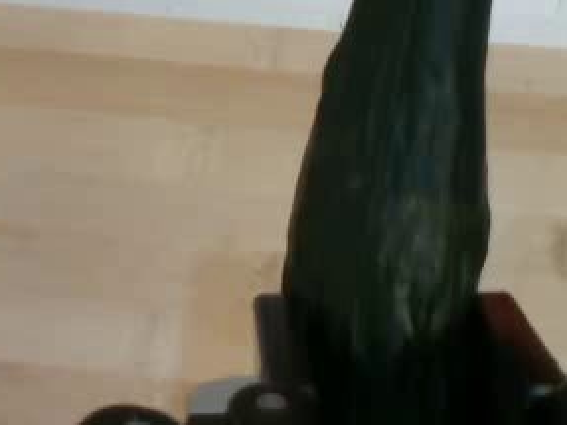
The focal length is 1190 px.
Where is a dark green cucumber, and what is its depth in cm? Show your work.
Pixel: (392, 216)
Endpoints: (313, 129), (485, 137)
Apparent size = √((485 − 313)² + (137 − 129)²) = 172 px
Real size ≈ 2.5 cm
Depth = focal length × real size ÷ apparent size = 1190 × 2.5 ÷ 172 = 17.3 cm
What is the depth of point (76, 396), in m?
0.389
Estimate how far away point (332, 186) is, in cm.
17.8
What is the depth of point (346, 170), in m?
0.177
